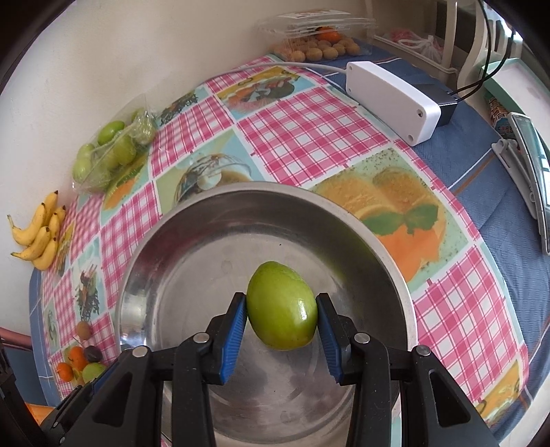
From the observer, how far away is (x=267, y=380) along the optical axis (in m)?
0.135

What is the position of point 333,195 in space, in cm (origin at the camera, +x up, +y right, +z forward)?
(3.9, 4.5, 16.8)

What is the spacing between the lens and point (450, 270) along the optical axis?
0.408 ft

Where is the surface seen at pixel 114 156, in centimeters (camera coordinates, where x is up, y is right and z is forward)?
(13.3, -25.4, 23.3)

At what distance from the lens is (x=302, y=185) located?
0.581 feet

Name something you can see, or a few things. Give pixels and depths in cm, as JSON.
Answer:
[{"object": "green fruit", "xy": [282, 305], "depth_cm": 10.1}, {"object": "white plastic box", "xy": [392, 100], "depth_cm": 15.0}]

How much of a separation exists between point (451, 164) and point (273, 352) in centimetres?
24.0

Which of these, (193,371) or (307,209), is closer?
(193,371)

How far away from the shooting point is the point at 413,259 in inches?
5.38

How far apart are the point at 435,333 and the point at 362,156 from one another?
6.39 inches

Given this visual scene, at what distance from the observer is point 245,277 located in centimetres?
16.3

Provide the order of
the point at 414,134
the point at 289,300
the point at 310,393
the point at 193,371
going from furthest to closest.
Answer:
the point at 414,134 → the point at 310,393 → the point at 289,300 → the point at 193,371

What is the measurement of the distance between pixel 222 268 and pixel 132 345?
119 mm

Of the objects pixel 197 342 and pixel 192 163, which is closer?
pixel 197 342

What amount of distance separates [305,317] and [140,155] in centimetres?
33.6

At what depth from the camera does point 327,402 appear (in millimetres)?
119

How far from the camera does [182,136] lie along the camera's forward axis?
0.243 metres

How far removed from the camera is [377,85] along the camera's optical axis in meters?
0.154
